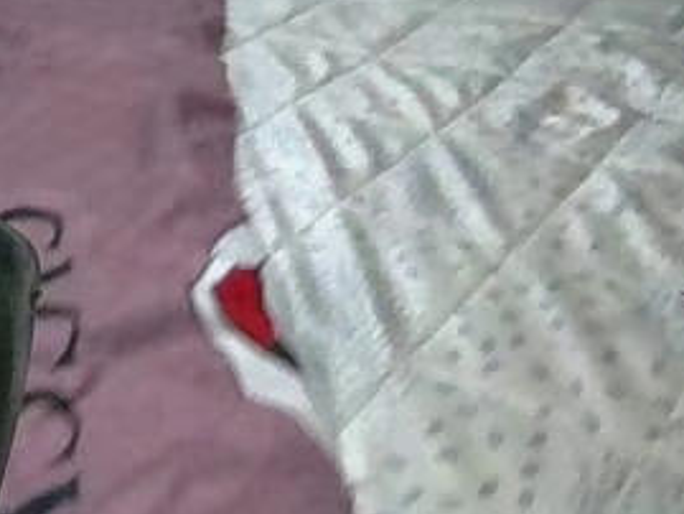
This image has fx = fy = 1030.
closer: point <451, 298> or point <189, 324> = Point <189, 324>.
point <408, 194> camera depth = 541 mm.
point <347, 309> depth (from camera) = 457 mm.
point <619, 105> distance from lens = 618 mm.
sensor-to-point <352, 248> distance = 499 mm.
